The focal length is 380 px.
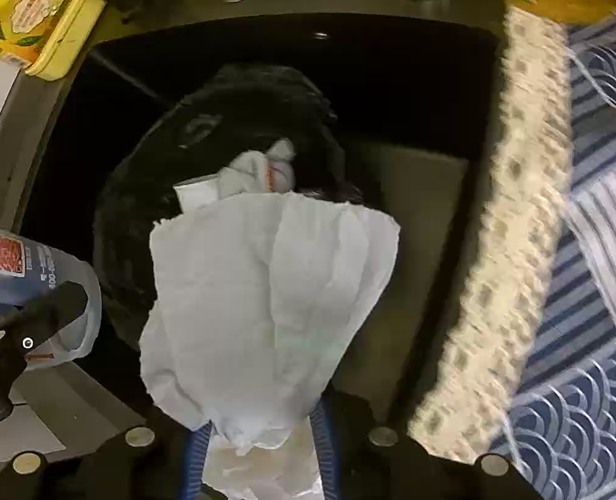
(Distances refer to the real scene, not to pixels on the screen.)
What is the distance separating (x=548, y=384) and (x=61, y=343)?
0.25m

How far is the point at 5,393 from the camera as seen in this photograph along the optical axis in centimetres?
9.9

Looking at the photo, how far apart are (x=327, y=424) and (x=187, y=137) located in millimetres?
350

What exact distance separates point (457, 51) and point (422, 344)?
9.75 inches

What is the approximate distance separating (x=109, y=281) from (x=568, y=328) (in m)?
0.34

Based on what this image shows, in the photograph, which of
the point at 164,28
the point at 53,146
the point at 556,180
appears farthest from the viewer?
the point at 53,146

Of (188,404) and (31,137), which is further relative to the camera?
(31,137)

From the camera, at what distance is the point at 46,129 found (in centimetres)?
32.8

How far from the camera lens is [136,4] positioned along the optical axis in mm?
300

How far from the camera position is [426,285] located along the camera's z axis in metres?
0.34

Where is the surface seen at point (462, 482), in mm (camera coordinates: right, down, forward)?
(36, 50, 67)

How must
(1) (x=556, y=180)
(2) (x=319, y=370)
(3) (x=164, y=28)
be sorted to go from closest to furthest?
(2) (x=319, y=370), (1) (x=556, y=180), (3) (x=164, y=28)

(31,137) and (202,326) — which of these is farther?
(31,137)

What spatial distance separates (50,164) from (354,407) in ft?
1.31

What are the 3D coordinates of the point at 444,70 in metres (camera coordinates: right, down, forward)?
(0.100, -0.127, 0.234)

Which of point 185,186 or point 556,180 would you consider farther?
point 185,186

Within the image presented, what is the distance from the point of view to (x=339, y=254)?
0.279 ft

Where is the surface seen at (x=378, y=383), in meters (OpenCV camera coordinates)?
(0.070, 0.127, 0.344)

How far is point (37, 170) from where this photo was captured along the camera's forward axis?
0.32 m

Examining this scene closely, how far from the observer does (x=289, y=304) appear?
3.28 inches

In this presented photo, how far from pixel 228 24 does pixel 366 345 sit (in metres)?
0.31

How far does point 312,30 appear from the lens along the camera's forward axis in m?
0.24

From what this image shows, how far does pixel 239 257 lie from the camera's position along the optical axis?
0.08 meters
